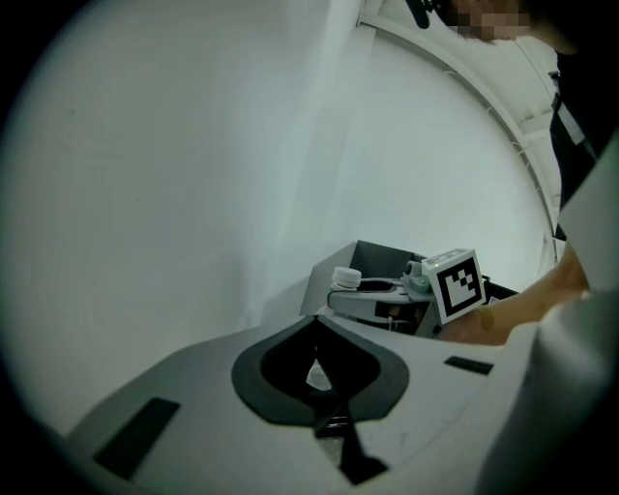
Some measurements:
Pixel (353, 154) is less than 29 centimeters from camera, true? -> No.
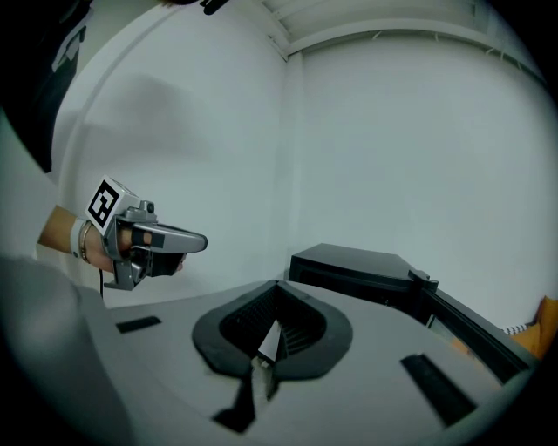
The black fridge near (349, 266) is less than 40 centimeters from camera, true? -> Yes.
